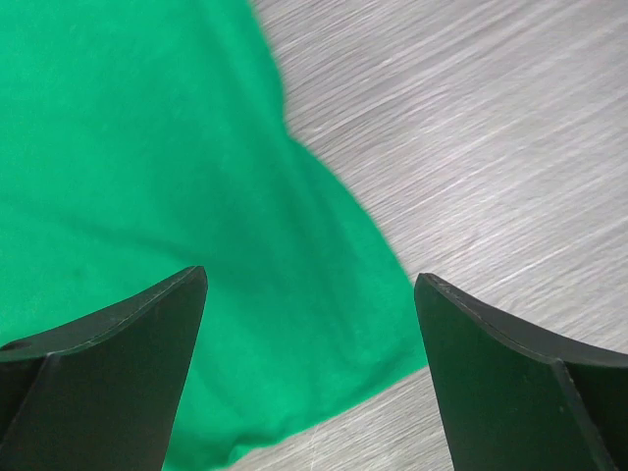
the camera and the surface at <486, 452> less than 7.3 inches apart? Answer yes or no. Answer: Yes.
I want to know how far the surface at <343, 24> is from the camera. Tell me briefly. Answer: Along the camera's viewing axis, the surface at <343, 24> is 8.8 inches out.
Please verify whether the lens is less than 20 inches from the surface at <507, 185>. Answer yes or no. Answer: Yes.
